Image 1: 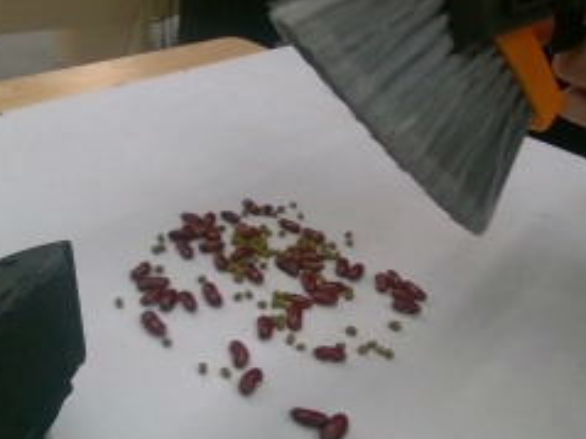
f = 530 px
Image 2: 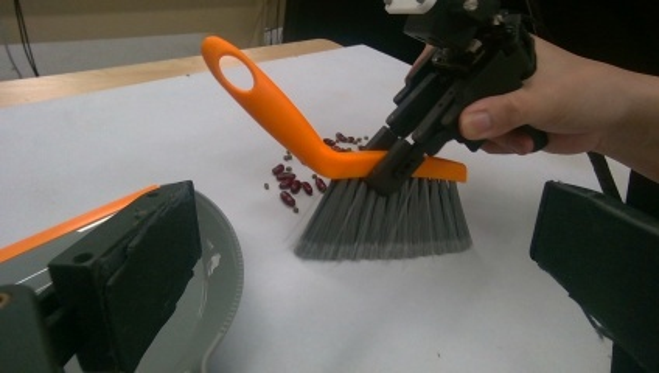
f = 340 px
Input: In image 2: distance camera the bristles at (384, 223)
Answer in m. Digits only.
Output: 0.248
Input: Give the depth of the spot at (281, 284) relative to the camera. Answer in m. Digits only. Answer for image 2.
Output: 0.221
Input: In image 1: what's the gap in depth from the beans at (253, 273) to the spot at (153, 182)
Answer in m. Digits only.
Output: 0.069
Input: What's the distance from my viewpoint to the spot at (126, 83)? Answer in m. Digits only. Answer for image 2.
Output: 0.428
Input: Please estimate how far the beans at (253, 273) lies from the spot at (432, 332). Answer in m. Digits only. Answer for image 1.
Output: 0.107
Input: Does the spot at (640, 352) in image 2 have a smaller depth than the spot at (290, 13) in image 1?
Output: Yep.
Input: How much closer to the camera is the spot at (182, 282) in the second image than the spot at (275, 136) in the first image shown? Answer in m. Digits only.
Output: 0.390
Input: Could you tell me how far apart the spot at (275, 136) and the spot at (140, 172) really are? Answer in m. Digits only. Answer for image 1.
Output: 0.134
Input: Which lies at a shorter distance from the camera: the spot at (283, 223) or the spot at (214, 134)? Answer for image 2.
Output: spot at (283, 223)
